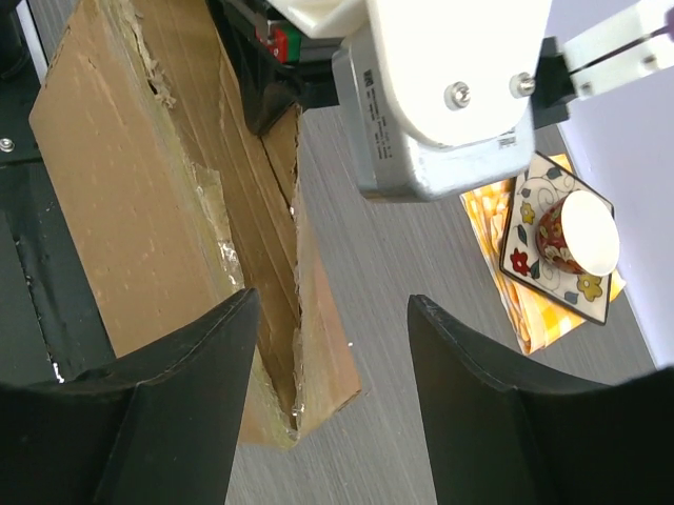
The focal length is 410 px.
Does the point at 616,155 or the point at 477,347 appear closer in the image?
the point at 477,347

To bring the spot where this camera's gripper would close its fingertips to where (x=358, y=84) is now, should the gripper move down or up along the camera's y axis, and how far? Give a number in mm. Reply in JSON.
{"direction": "up", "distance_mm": 57}

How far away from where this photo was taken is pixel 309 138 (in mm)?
471

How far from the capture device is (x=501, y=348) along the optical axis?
0.307 feet

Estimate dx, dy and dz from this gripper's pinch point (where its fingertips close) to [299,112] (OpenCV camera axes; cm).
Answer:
(-1.6, -8.5, 4.6)

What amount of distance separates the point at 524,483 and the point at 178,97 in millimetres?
215

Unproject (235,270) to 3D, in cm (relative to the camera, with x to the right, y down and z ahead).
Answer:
(-5.4, 1.0, 21.5)

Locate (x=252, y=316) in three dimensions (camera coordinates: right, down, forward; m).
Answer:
(-0.029, 0.022, 0.141)

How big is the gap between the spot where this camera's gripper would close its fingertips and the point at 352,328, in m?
0.301

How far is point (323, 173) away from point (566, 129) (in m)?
0.484

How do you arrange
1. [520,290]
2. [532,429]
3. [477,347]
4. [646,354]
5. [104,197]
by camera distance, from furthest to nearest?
[646,354]
[520,290]
[104,197]
[477,347]
[532,429]

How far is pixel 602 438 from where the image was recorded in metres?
0.046

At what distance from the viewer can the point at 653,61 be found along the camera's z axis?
0.084 metres

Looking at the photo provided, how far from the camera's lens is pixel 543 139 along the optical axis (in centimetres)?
66.9

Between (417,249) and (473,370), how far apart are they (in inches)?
17.03

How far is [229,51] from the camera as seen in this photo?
0.213 metres

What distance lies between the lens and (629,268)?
0.691m

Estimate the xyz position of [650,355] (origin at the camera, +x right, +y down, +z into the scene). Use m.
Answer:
(0.515, 0.170, 0.674)

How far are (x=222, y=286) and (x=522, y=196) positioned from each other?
19.68 inches

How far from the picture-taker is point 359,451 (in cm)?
41.5

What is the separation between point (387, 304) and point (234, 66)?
0.317 meters

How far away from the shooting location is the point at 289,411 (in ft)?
0.653

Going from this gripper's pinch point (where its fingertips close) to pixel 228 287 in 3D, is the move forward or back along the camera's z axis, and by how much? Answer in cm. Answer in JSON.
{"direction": "forward", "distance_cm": 6.5}

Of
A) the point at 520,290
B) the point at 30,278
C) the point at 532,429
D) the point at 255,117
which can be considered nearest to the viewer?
the point at 532,429

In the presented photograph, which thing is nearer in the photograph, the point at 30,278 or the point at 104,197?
the point at 104,197
